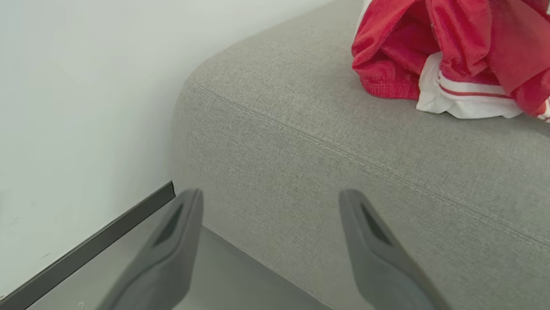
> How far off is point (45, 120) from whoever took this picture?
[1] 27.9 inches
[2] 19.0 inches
[2]
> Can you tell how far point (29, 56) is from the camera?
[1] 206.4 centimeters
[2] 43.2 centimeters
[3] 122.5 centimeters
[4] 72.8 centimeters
[2]
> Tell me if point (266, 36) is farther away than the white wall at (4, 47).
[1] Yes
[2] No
[1]
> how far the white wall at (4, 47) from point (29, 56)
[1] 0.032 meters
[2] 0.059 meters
[1]
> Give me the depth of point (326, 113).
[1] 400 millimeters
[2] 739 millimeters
[1]
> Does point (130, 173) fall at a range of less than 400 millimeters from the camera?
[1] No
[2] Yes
[1]
